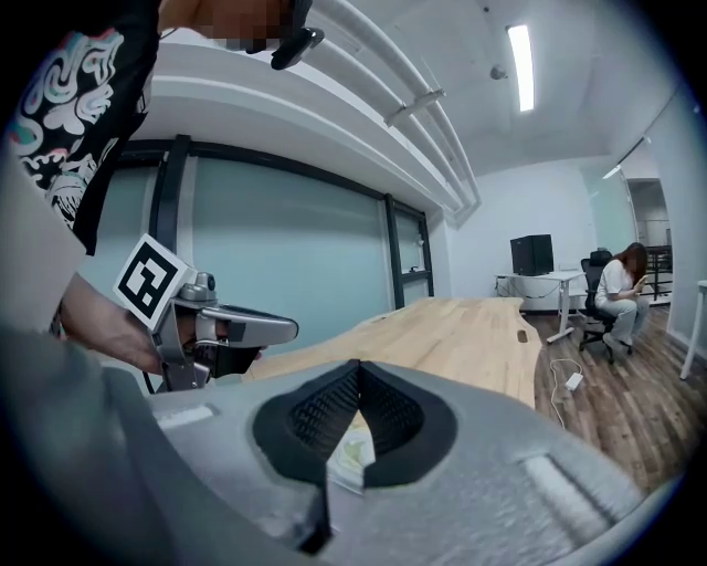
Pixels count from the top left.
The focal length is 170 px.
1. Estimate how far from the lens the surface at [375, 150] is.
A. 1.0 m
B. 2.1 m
A. 1.0 m
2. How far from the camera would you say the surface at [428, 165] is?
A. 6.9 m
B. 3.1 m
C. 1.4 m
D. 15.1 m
C. 1.4 m
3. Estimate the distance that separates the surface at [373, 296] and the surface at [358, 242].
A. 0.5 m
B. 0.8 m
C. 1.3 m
A. 0.5 m
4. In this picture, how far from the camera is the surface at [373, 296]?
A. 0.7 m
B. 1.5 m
B. 1.5 m
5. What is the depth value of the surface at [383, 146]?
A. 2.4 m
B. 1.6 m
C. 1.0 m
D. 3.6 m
C. 1.0 m
